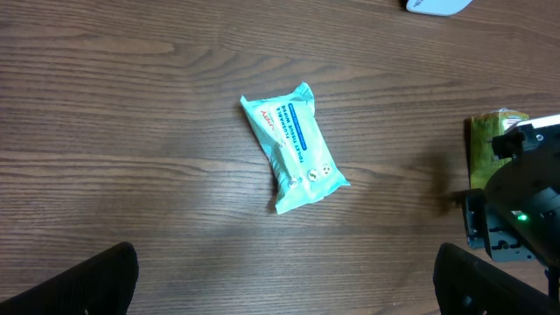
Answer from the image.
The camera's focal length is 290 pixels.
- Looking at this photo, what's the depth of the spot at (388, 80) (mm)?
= 361
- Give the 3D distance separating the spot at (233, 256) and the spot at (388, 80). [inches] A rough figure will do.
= 11
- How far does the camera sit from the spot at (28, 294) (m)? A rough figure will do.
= 0.06
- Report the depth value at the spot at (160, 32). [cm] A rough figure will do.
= 30
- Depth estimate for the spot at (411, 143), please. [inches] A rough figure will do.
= 14
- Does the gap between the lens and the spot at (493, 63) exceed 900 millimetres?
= no
